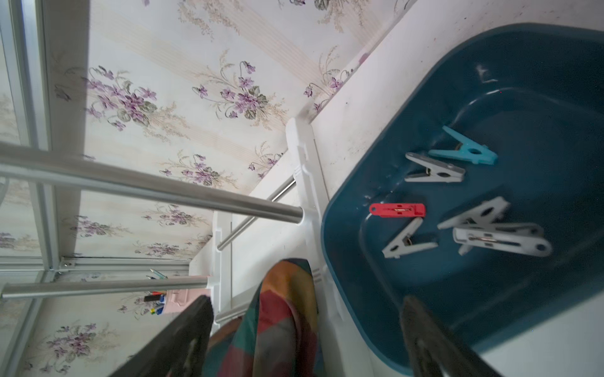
Assuming the red plastic clothespin does not move, does the gripper need to slide leftward to line up with it? Answer yes or no. No.
one word, left or right: which side of the dark teal plastic bin seen at (522, 130) is the red plastic clothespin on in the picture? left
Which direction in the image, down or up, should the dark teal plastic bin seen at (522, 130) be moved toward the red plastic clothespin? down
Would the fingertips overshoot the dark teal plastic bin seen at (522, 130) if the gripper advanced 30 centimeters? Answer yes or no. Yes.
